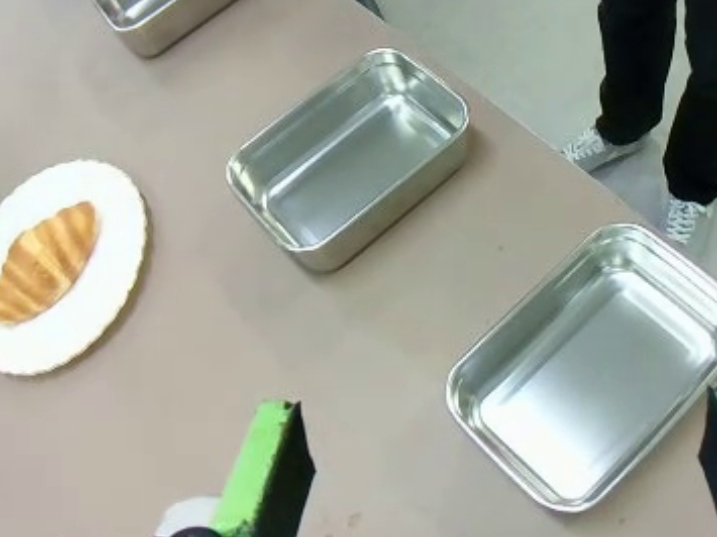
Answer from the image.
lens-to-spot at (338, 307) distance: 23 inches.
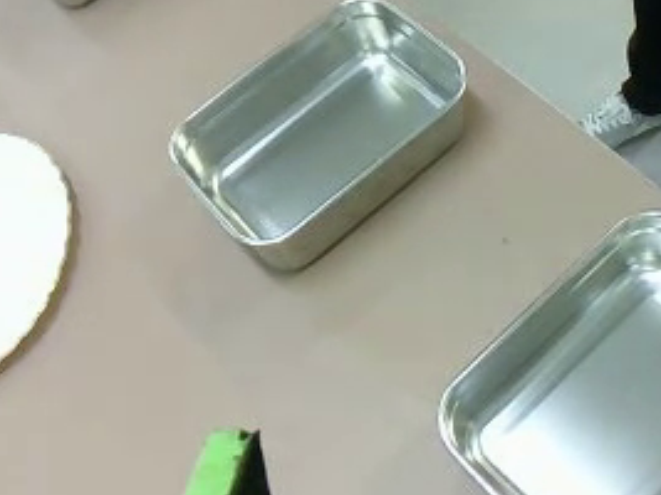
lens-to-spot at (3, 322) distance: 24 inches.
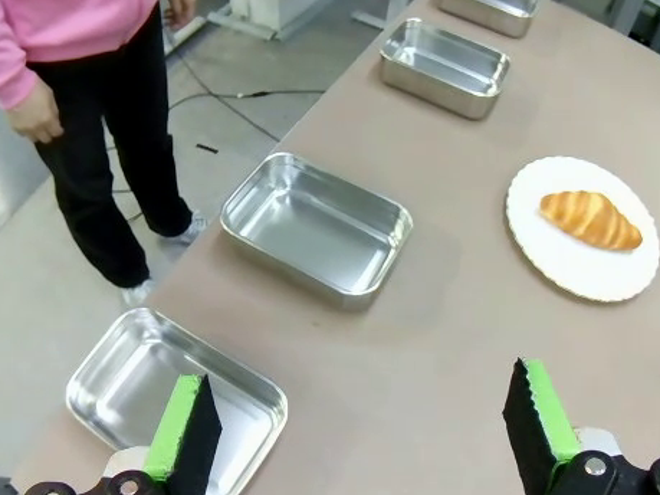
lens-to-spot at (597, 251) distance: 24 inches.
